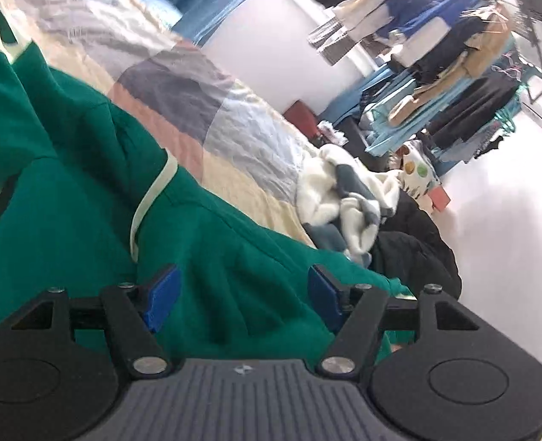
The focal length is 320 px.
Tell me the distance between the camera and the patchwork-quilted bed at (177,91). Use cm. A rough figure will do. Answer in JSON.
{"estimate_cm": 52}
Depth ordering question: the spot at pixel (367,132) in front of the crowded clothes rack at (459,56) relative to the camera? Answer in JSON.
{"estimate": false}
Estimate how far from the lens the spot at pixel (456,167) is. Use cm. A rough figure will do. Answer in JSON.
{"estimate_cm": 222}
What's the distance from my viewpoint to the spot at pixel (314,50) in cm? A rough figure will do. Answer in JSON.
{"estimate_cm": 205}
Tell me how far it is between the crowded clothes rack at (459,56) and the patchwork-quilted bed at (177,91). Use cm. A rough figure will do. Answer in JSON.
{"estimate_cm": 143}
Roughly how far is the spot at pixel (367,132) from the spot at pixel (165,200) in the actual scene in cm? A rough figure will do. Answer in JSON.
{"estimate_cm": 211}
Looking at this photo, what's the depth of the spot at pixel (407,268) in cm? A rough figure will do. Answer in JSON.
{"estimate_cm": 73}
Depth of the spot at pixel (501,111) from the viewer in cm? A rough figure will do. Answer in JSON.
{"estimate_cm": 142}
